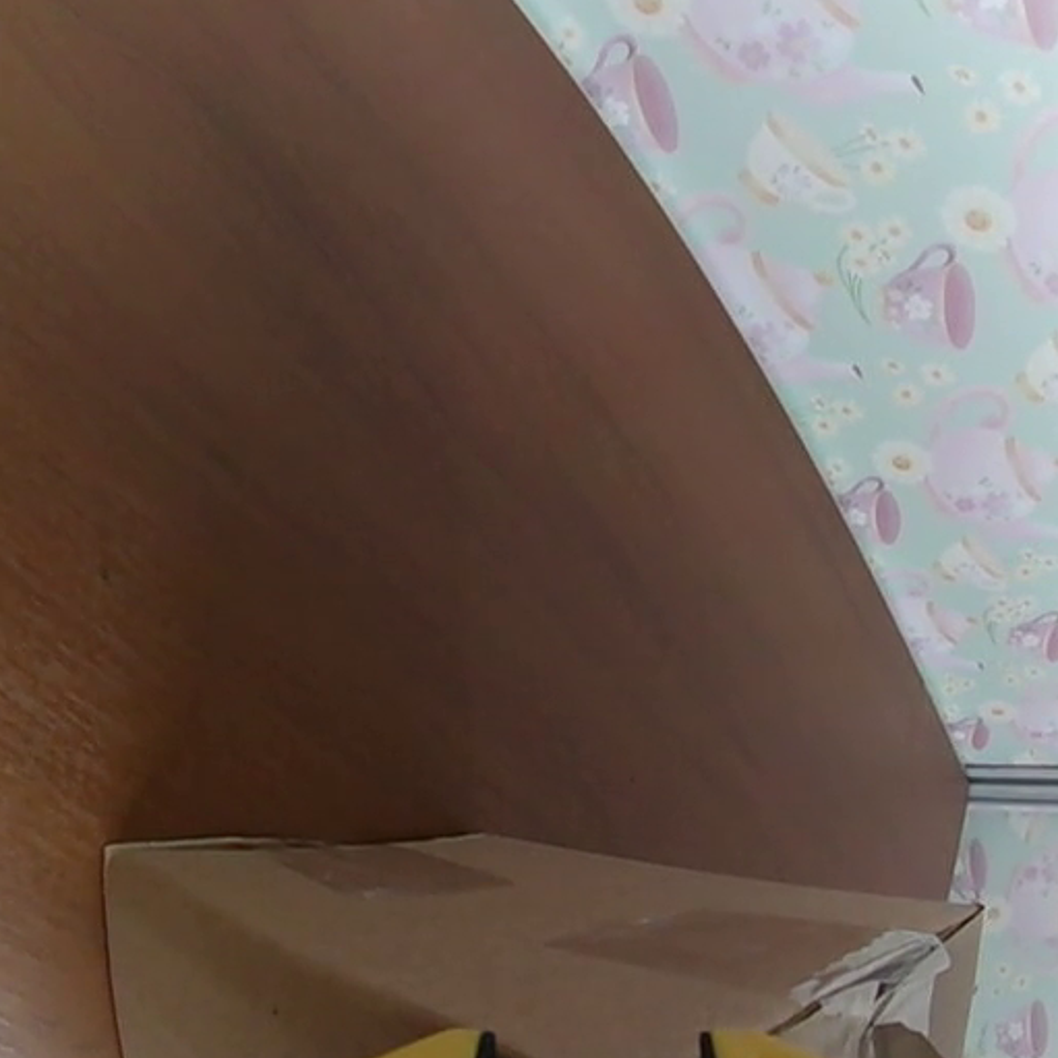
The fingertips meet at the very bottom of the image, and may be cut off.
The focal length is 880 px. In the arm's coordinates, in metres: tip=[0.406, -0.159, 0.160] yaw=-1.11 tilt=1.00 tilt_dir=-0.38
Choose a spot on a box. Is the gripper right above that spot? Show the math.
Box: pixel (272, 965)
Going straight down, the gripper lands at: (573, 1038)
Offset right in the picture: about -0.006 m
Offset up in the picture: about -0.005 m (measured in the arm's xy plane; from this camera angle, the point appears above the landing spot)
Picture right, in the arm's axes = (cos(yaw), sin(yaw)) = (cos(-1.11), sin(-1.11)) = (0.445, -0.896)
Picture up, in the arm's axes = (-sin(yaw), cos(yaw)) = (0.896, 0.445)
Move = offset right * picture right + offset up * picture up = -0.006 * (0.445, -0.896) + (-0.005) * (0.896, 0.445) = (-0.007, 0.003) m
Target = tip + move = (0.406, -0.159) + (-0.007, 0.003) = (0.399, -0.156) m
Length of the move = sqrt((-0.007)^2 + 0.003^2) = 0.008 m
Lined up (within 0.02 m)? 0.008 < 0.02, so yes
